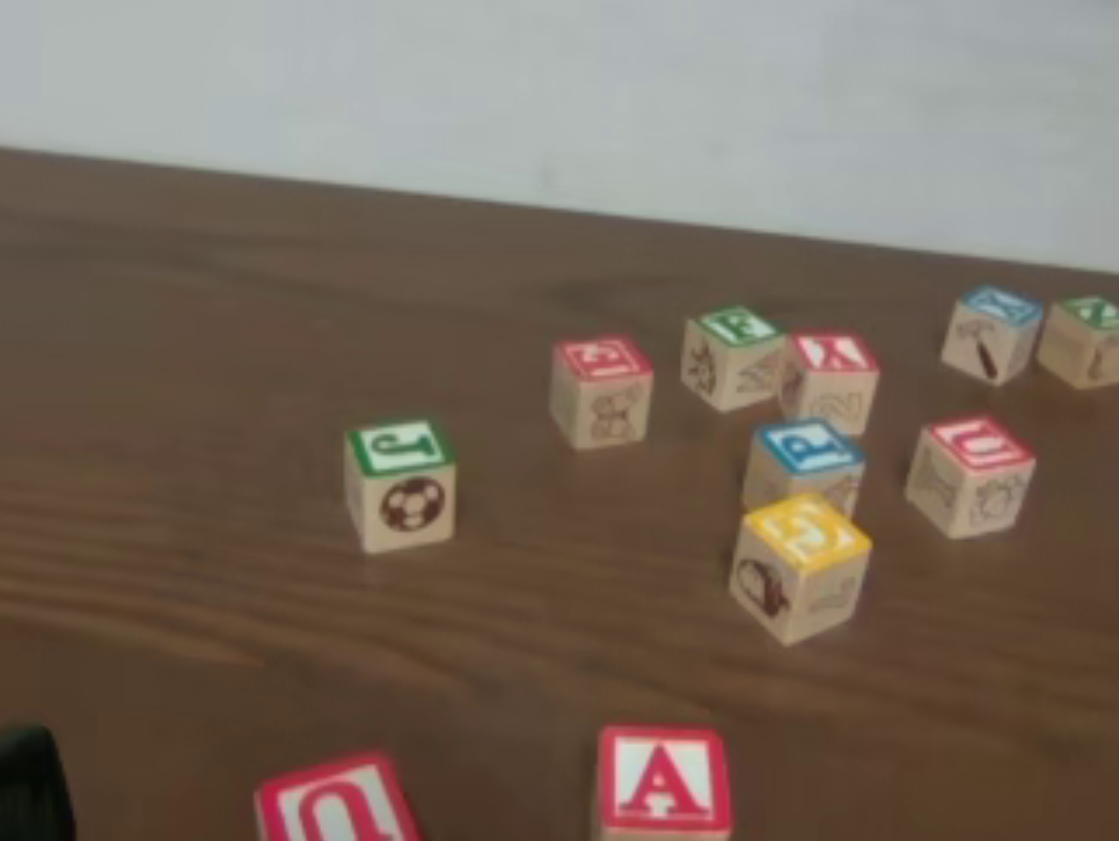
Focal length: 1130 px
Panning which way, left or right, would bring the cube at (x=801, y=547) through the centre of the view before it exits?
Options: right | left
right
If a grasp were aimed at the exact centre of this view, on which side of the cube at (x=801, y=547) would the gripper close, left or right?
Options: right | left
left
